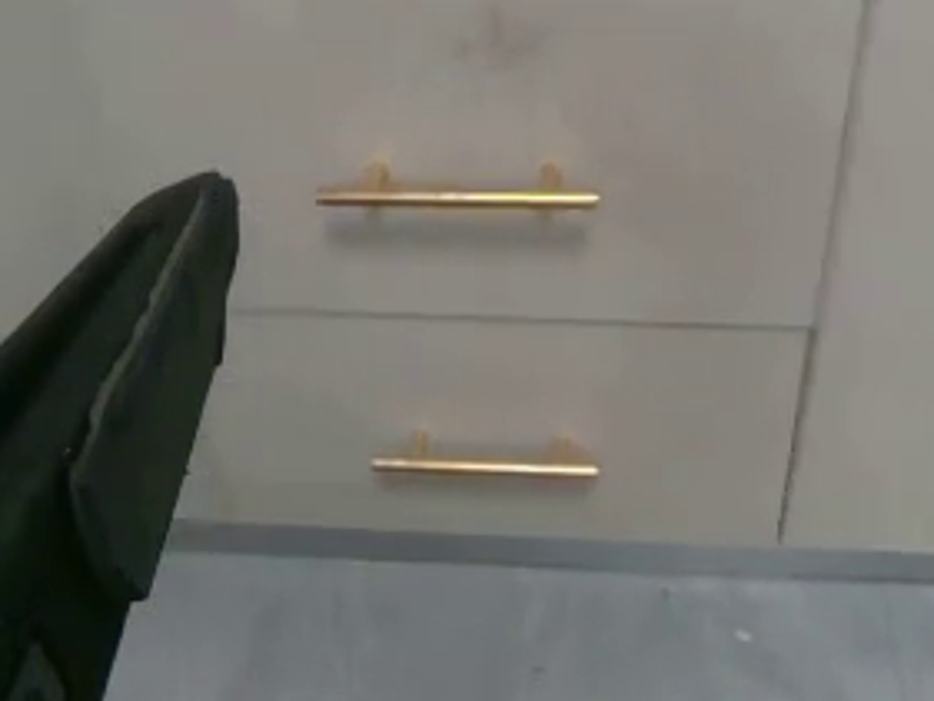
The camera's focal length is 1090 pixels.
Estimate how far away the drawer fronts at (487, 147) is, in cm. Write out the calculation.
Real span ≈ 34.8 cm
Opposite edges: (120, 137), (831, 157)
Span in the image = √((831 - 120)² + (157 - 137)²) = 711 px
Distance from the camera = focal length · real span / span in the image = 1090 · 34.8 / 711 = 53.4 cm
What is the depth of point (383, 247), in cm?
56.8
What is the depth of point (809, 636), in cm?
75.1
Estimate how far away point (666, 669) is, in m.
0.74
